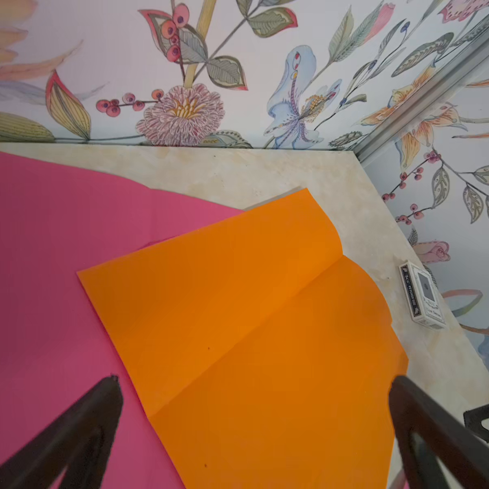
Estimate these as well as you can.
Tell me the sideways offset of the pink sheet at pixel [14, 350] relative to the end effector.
13.3 centimetres left
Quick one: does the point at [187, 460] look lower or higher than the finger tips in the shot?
lower
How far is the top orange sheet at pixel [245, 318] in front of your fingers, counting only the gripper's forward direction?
approximately 12.4 centimetres
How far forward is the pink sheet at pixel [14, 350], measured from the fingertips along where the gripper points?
approximately 4.5 centimetres
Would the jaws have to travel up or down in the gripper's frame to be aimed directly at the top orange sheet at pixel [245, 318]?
down
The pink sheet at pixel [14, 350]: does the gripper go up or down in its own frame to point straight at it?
down
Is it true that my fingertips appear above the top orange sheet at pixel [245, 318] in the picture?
no
